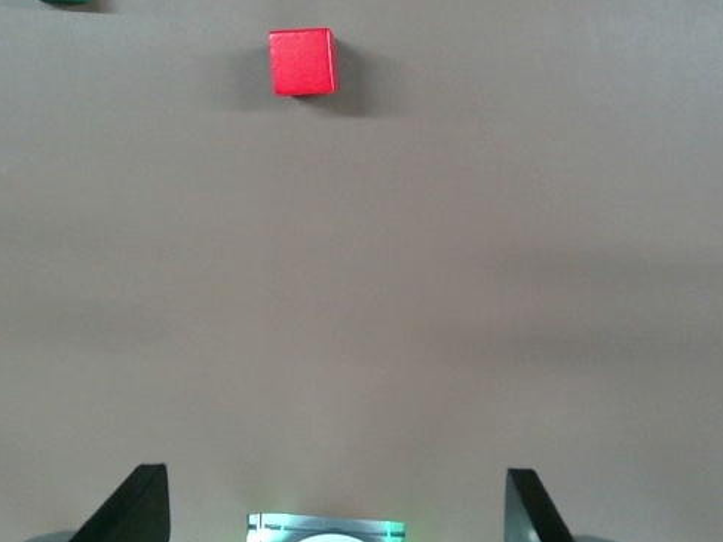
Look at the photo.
Operator: Find the true width of the red block. Answer in a sentence.
Robot: I'd say 5.6 cm.
